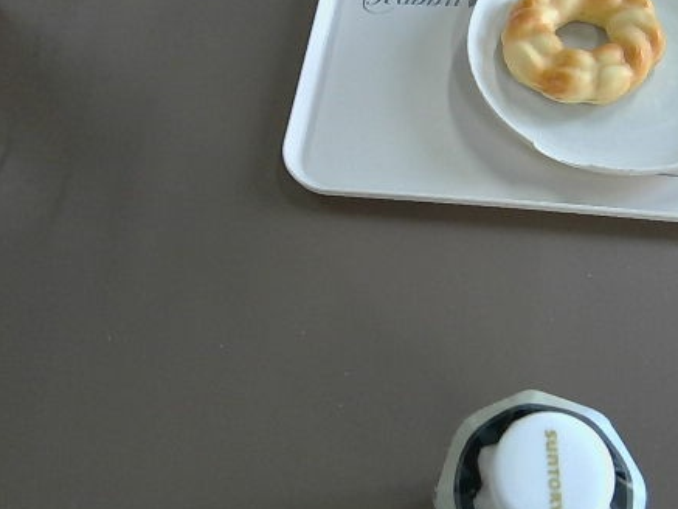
what is distance of the point at column 508, row 467 to the camera
Measure in millimeters. Digits only.
Answer: 180
what is distance of the point at column 65, row 446 to the camera
Measure in millimeters. Digits only.
Answer: 420
what is distance of the point at column 511, row 503 to the camera
Measure in millimeters. Digits only.
Answer: 177
what is distance of the point at column 511, row 72 to the camera
Measure in millimeters. Digits only.
Answer: 472
what is distance of the point at column 416, row 484 to the camera
Measure in millimeters. Digits only.
Answer: 379
what is distance of the point at column 415, row 264 to the camera
Measure in millimeters. Digits only.
Answer: 433
How far back from the lens is the point at column 528, row 30 in millimeters? Digits only.
Answer: 457
